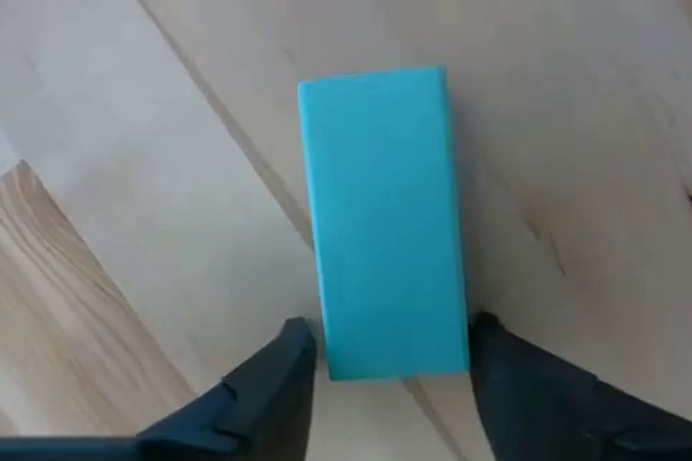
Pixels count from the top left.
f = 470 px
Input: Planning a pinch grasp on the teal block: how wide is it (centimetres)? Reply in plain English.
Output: Approximately 2.5 cm.
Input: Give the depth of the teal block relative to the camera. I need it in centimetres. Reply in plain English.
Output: 7.8 cm.
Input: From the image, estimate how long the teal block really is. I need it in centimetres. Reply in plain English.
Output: Roughly 5.2 cm.
